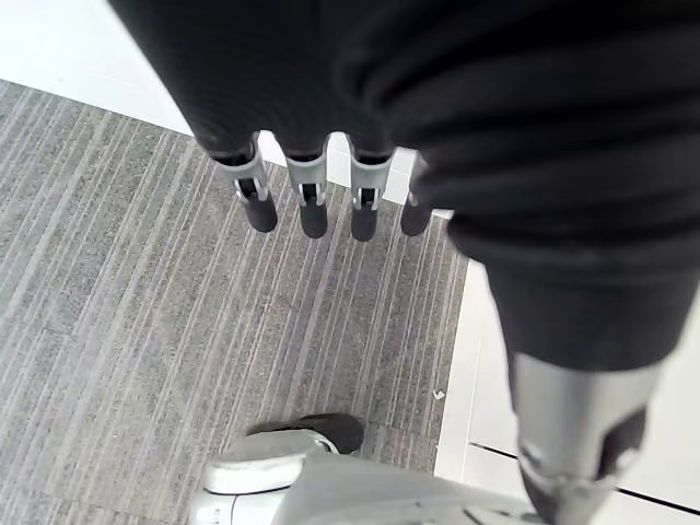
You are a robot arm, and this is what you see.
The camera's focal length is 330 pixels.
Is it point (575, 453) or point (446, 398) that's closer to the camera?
Point (575, 453).
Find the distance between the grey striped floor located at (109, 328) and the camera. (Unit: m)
0.554 m.
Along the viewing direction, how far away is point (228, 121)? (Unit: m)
0.087 m.
